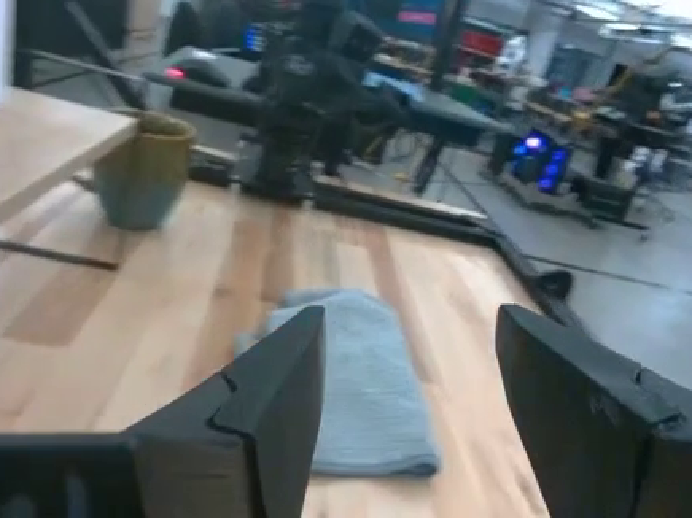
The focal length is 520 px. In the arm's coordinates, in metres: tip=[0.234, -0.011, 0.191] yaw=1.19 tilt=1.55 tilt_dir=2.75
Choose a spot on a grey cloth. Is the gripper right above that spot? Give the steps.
Grey cloth: pixel (377, 439)
Where the gripper would land: below the image
Offset right in the image ≈ 0.069 m
Offset up in the image ≈ 0.186 m
Image right, in the arm's axes = (cos(yaw), sin(yaw)) = (cos(1.19), sin(1.19)) = (0.372, 0.928)
Image up, in the arm's axes = (-sin(yaw), cos(yaw)) = (-0.928, 0.372)
Move = offset right · image right + offset up · image up = 0.069 · (0.372, 0.928) + 0.186 · (-0.928, 0.372) = (-0.147, 0.133) m
Target = tip + move = (0.234, -0.011) + (-0.147, 0.133) = (0.087, 0.122) m
Length of the move = √((-0.147)² + 0.133²) = 0.198 m
Lined up (within 0.02 m)? 0.198 ≥ 0.02, so no
